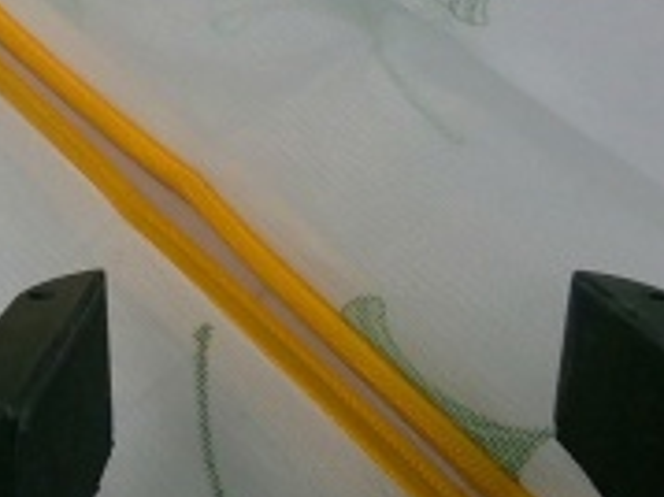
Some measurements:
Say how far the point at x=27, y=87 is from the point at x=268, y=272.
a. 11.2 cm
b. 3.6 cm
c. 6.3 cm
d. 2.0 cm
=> c
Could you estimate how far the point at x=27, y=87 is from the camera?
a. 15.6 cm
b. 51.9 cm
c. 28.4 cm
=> a
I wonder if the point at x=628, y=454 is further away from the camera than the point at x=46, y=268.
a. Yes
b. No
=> b
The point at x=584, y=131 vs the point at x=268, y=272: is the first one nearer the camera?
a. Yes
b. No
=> b
